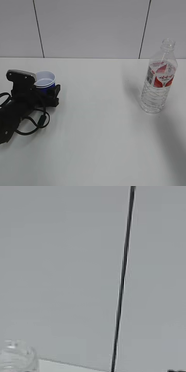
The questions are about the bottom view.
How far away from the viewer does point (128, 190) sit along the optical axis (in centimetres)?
43.9

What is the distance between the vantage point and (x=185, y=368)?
0.530m

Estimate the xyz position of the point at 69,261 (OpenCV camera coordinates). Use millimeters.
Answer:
(-25, -18, 492)

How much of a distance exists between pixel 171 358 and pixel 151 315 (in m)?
0.062

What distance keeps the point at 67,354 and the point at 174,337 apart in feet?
0.434

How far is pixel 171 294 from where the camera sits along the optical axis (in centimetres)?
48.6

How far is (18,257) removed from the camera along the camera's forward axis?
504mm

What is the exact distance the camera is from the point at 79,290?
0.508 m

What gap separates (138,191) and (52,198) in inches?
3.34

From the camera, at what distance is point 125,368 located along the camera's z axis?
549 millimetres

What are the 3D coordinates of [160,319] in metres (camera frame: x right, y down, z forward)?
(0.074, 0.045, 0.504)

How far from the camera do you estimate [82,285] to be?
50.3cm

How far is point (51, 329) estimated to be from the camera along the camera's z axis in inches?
21.39

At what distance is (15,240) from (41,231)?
33 millimetres

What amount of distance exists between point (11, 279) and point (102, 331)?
0.119 meters

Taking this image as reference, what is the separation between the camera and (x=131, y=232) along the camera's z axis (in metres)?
0.461

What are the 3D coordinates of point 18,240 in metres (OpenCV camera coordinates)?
(-0.079, -0.040, 0.494)

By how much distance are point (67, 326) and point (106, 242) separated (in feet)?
0.395
